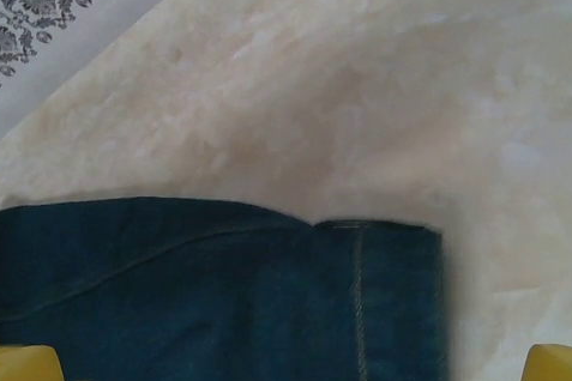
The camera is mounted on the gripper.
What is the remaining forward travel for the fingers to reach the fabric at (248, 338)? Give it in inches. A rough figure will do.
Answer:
Roughly 5 in.
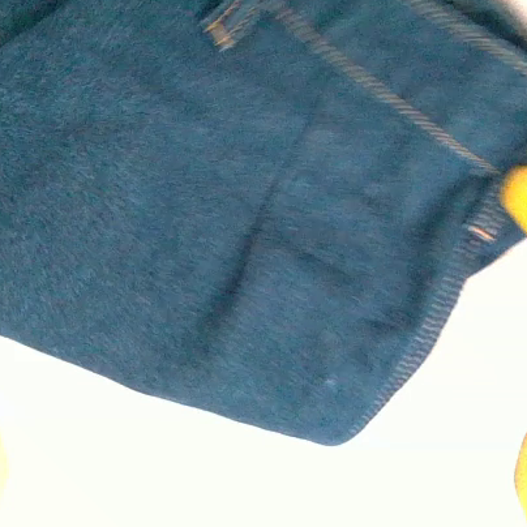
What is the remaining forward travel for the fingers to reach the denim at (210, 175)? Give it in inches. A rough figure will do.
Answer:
Roughly 5 in.
